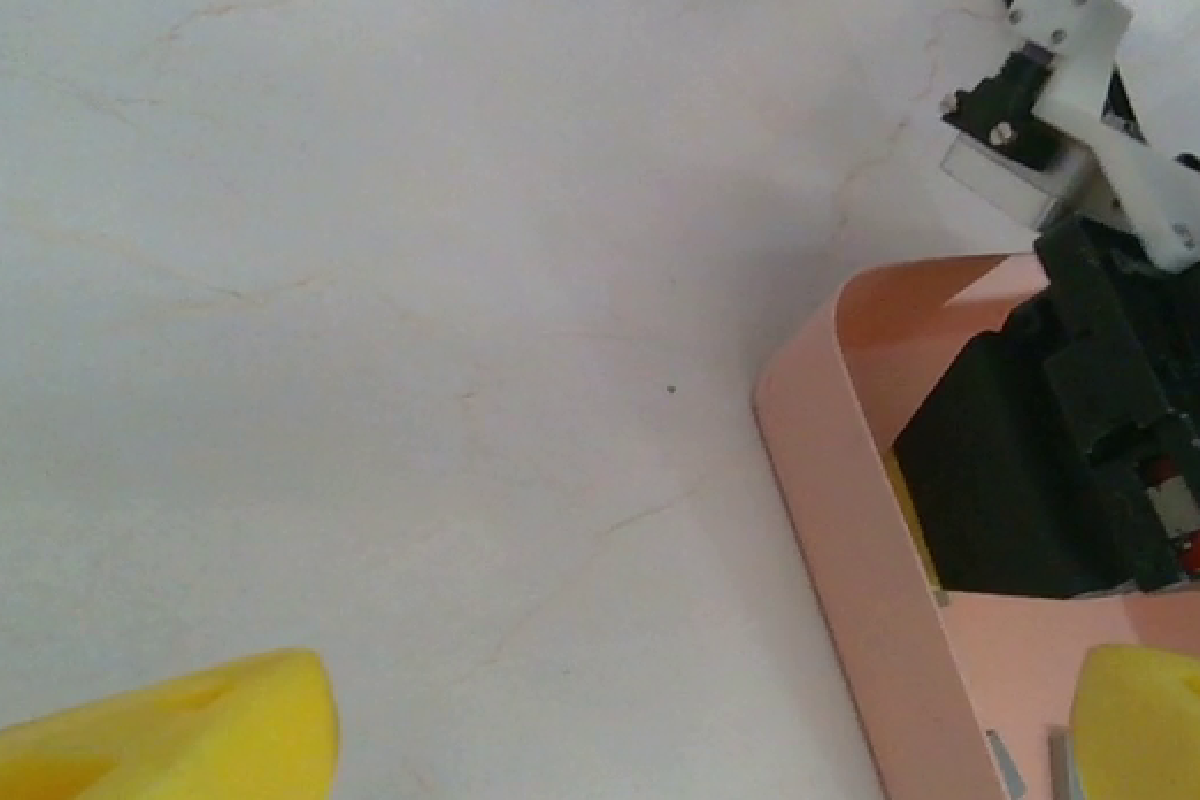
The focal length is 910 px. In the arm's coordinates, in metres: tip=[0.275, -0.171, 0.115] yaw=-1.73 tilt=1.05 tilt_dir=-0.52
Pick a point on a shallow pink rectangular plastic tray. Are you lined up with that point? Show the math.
Shallow pink rectangular plastic tray: pixel (941, 674)
Spot straight below the gripper: (424, 764)
Gap right in the image ≈ 0.094 m
Gap up in the image ≈ 0.017 m
Image right, in the arm's axes = (cos(yaw), sin(yaw)) = (cos(-1.73), sin(-1.73)) = (-0.159, -0.987)
Image up, in the arm's axes = (-sin(yaw), cos(yaw)) = (0.987, -0.159)
Move = gap right · image right + gap up · image up = 0.094 · (-0.159, -0.987) + 0.017 · (0.987, -0.159) = (0.002, -0.095) m
Goal = tip + move = (0.275, -0.171) + (0.002, -0.095) = (0.277, -0.266) m
Length of the move = √(0.002² + (-0.095)²) = 0.095 m
Lined up (within 0.02 m)? 0.095 ≥ 0.02, so no
